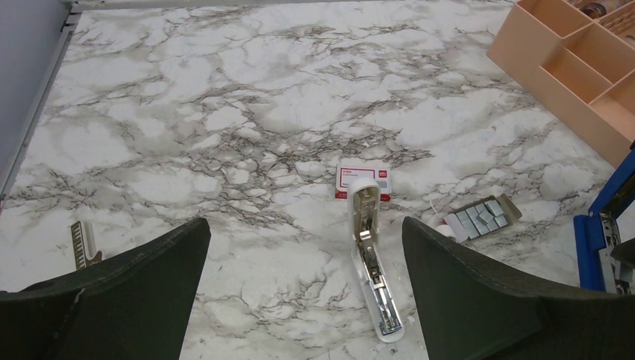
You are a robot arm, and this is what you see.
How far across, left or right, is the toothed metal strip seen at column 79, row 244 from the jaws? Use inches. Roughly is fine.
left by 11 in

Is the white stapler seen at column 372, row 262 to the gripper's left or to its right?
right

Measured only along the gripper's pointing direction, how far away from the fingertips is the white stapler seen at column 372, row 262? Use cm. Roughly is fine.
about 7 cm

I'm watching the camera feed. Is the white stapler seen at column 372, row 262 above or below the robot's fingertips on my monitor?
below

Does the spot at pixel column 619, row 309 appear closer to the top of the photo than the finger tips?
no

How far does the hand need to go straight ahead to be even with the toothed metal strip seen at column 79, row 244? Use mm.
about 107 mm

